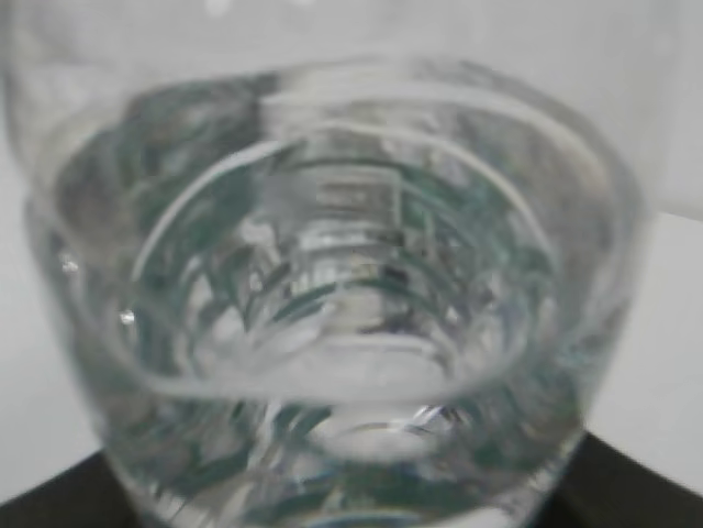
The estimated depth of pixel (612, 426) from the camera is 0.35 m.
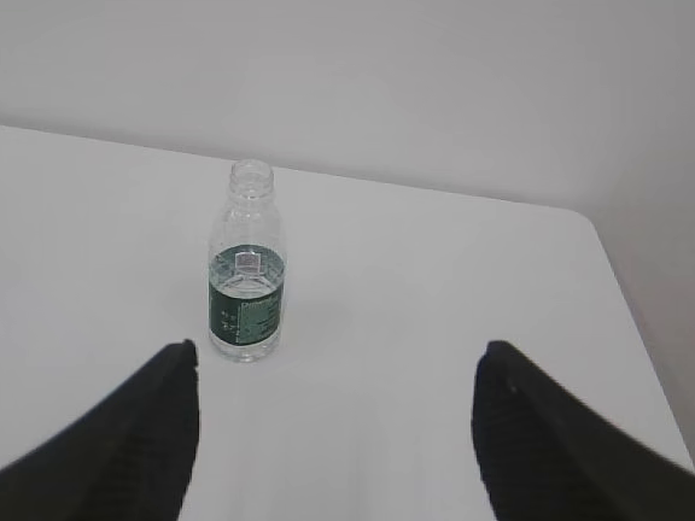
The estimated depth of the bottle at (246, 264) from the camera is 0.42 m.
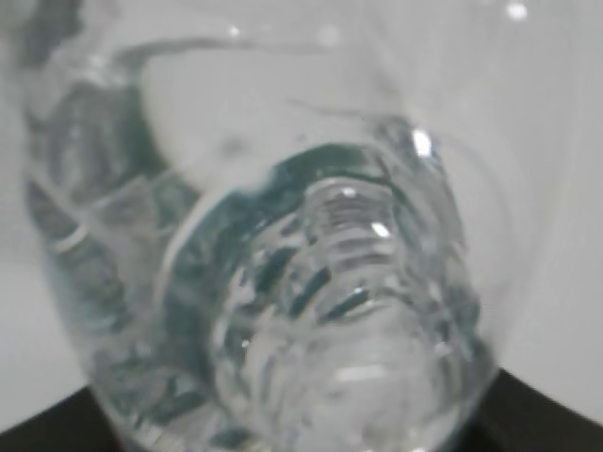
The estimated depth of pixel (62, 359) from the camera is 0.27 m.
